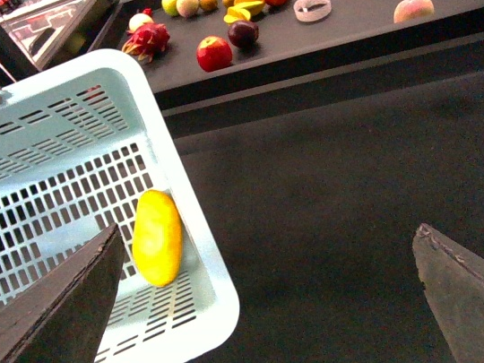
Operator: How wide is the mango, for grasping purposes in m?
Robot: 0.061
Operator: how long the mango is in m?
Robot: 0.118
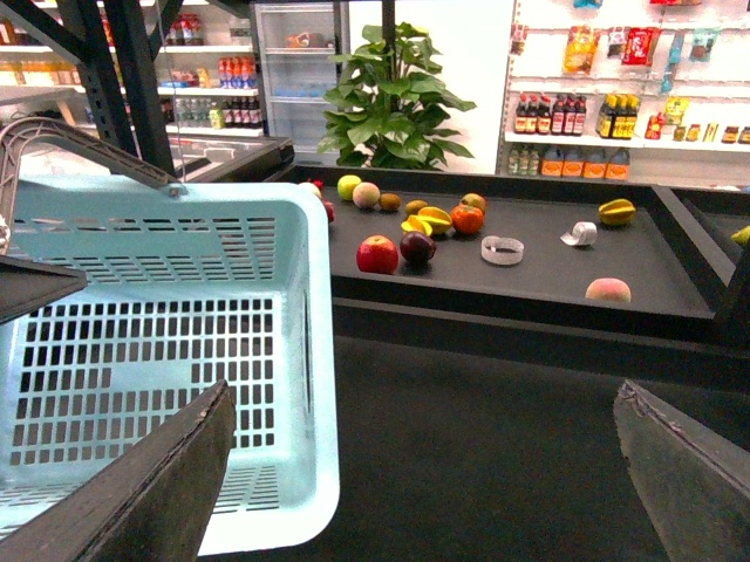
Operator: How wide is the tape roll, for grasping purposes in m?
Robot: 0.099
